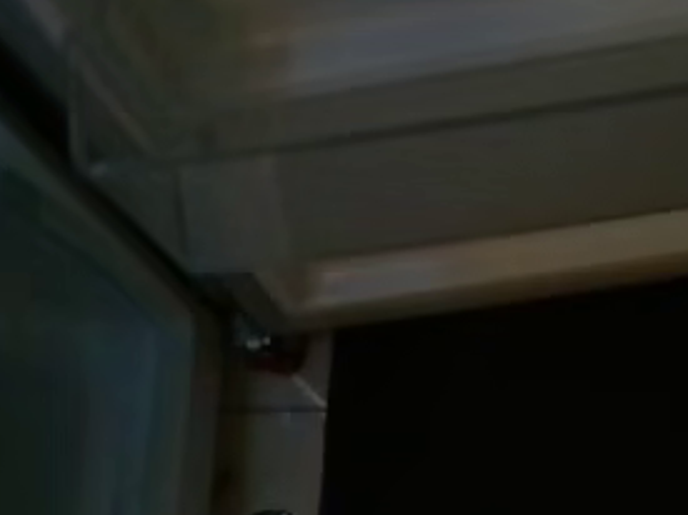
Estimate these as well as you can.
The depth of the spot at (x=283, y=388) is 80 centimeters.
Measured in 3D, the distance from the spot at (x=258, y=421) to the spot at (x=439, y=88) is 43 centimeters.
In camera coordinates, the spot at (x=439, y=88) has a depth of 43 centimeters.
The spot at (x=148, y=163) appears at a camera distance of 42 centimeters.
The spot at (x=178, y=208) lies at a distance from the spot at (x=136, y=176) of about 3 centimeters.
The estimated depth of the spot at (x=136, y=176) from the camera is 42 centimeters.
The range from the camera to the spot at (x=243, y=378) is 81 centimeters.
